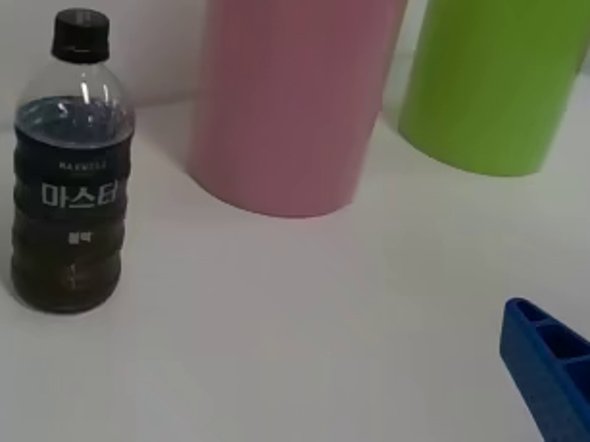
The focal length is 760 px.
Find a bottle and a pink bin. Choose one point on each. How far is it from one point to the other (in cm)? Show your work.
Bottle: pixel (75, 170), depth ≈ 41.6 cm
Pink bin: pixel (295, 56), depth ≈ 54.3 cm
Offset across the image ≈ 15.1 cm
Depth offset = 54.3 − 41.6 = 12.7 cm
Distance = √(offset across the image² + depth offset²) = √(15.1² + 12.7²) = 19.7 cm
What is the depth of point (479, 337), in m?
0.49
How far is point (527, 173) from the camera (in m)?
0.73
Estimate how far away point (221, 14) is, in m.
0.57
